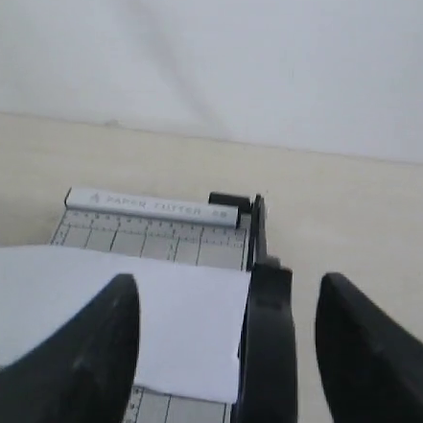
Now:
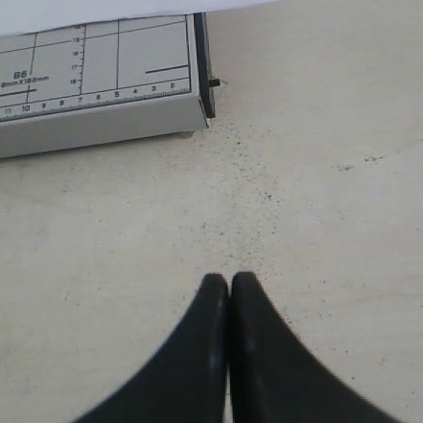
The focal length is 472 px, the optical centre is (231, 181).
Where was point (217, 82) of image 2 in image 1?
out of view
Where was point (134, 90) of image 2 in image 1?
out of view
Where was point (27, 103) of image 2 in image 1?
out of view
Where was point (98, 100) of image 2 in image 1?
out of view
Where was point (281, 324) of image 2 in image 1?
on the gripper
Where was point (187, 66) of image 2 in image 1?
out of view
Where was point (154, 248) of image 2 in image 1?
out of view
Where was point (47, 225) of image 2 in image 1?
out of view
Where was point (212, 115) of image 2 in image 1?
out of view
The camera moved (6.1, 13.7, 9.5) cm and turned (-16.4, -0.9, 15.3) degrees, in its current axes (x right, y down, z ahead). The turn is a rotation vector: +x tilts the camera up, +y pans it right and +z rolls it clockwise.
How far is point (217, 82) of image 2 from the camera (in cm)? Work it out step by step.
Same point in image 1: out of view, so can't triangulate
Depth ≈ 26.1 cm
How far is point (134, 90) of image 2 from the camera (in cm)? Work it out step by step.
Same point in image 1: out of view, so can't triangulate
Depth ≈ 25.3 cm
